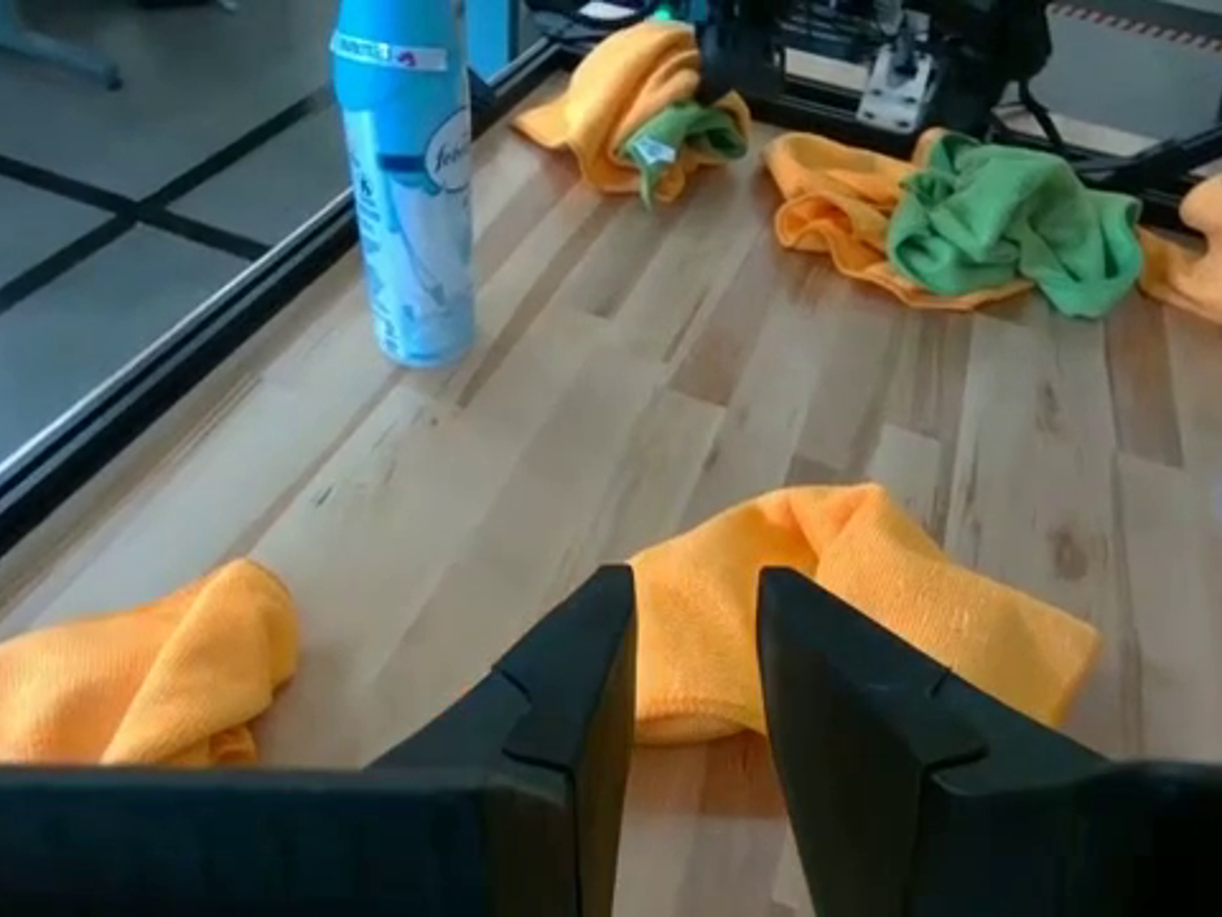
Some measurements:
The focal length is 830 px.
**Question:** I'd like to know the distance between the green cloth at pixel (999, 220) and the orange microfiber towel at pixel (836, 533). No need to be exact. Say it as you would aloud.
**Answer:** thirty centimetres

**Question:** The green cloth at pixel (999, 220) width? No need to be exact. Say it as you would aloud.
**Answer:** eight centimetres

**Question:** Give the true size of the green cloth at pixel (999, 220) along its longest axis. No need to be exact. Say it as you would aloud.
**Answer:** seventeen centimetres

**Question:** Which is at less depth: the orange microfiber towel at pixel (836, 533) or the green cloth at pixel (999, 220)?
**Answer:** the orange microfiber towel

